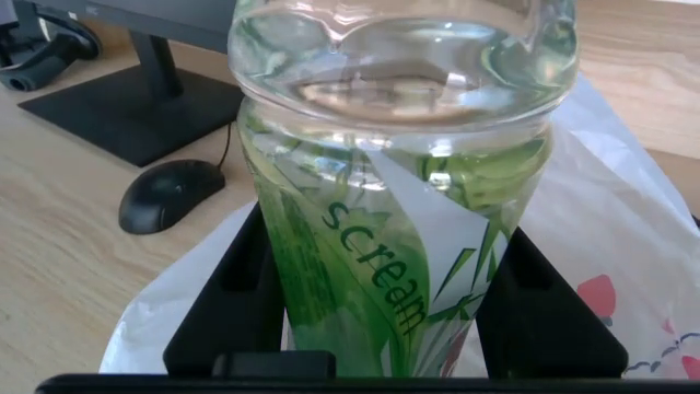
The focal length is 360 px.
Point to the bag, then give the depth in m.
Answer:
[617,185], 0.176 m

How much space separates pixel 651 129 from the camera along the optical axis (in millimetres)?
394

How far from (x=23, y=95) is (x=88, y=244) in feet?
1.066

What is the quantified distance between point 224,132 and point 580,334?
0.392 metres

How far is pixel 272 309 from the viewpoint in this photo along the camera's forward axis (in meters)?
0.081

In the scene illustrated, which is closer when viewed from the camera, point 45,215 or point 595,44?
point 45,215

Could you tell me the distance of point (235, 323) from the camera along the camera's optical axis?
7.0cm

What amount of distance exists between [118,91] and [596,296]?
0.529 m

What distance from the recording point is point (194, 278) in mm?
140

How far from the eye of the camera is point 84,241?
27.6 cm

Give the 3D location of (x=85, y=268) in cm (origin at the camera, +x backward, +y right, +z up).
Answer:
(-25.6, -19.0, -5.2)

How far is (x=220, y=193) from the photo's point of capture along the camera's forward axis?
1.053 ft

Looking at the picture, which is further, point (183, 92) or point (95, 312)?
point (183, 92)

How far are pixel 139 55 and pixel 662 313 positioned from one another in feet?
1.660

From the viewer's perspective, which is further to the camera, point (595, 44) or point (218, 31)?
point (595, 44)

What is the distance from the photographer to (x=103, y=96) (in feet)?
1.434

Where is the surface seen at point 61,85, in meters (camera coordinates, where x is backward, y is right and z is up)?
(-0.479, -0.388, 0.151)

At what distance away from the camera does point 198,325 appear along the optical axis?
6.9 centimetres

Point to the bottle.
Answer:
(399, 218)
